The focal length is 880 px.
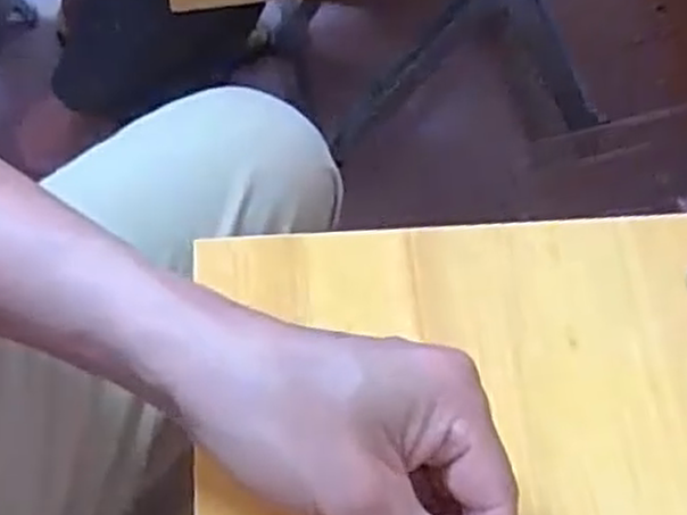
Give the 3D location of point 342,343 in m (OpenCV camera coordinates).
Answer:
(0.000, 0.028, 0.288)

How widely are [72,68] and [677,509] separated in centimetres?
103.6

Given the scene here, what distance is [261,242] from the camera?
1.332 ft

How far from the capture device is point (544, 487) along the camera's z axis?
360 millimetres

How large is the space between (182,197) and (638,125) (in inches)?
21.81

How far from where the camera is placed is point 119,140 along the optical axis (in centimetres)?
49.1

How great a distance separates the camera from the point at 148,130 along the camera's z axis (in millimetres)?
490

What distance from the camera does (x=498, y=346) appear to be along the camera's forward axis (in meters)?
0.391

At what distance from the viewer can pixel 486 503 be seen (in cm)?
28.6

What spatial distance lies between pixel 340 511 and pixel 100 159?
28.5cm

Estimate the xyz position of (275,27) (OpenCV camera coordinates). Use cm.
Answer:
(-8.7, -29.4, 111.6)

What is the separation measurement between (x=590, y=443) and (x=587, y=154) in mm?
578

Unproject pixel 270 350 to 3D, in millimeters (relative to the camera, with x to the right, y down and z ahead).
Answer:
(-23, 29, 277)

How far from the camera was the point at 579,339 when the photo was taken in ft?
1.293

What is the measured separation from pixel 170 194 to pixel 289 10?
67.7cm

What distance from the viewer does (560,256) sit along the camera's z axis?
1.345 ft

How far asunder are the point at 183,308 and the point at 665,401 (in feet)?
0.721

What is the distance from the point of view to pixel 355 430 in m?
0.270
